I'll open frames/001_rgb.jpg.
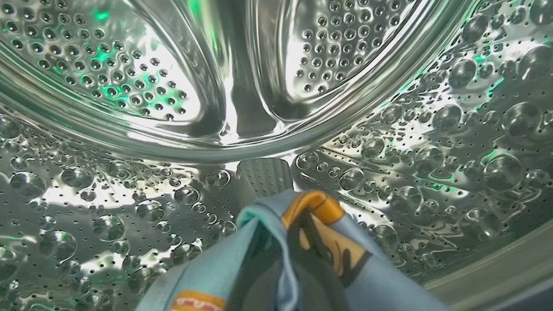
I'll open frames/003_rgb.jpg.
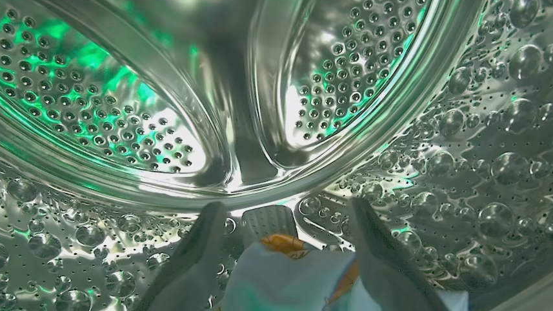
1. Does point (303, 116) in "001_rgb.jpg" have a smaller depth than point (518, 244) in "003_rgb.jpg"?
no
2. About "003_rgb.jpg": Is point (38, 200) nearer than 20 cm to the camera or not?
no
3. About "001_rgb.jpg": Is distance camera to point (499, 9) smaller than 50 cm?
yes
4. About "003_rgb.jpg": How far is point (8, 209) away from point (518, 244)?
roughly 41.8 cm
